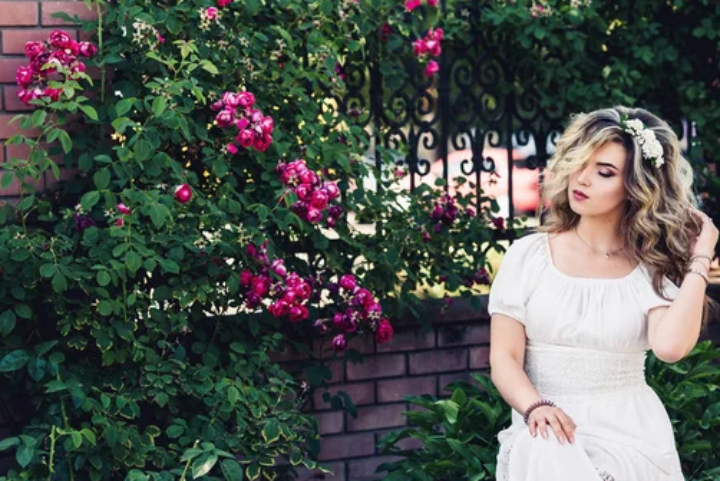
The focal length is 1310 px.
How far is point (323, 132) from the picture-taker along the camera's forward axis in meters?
4.59

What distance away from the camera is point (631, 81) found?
17.6 ft

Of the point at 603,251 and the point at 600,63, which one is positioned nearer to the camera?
the point at 603,251

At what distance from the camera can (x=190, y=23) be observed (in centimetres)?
423

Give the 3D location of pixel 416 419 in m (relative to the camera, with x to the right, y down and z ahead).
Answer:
(0.19, 0.60, 4.37)

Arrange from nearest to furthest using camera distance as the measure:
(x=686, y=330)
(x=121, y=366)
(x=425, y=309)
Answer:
(x=686, y=330), (x=121, y=366), (x=425, y=309)

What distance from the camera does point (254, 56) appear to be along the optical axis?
4.37 meters

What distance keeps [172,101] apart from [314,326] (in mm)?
1006

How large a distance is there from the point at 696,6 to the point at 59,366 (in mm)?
3094

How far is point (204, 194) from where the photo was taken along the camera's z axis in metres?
4.21

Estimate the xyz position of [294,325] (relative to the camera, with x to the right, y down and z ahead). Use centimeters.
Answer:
(-23, 30, 458)

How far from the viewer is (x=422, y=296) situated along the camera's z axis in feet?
16.6

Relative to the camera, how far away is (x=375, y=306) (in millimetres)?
4454

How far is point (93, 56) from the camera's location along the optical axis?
4.16 metres

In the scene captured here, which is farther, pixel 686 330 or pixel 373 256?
pixel 373 256

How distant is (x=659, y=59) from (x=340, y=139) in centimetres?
159

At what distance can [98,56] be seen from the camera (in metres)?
4.14

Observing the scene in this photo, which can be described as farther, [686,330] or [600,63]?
[600,63]

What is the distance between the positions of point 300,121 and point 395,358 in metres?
1.08

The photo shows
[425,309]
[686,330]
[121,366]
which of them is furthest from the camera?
[425,309]

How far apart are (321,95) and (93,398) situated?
143 cm

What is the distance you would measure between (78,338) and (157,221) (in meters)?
0.44

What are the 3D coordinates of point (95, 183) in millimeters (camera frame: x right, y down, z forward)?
(-796, -173, 3946)
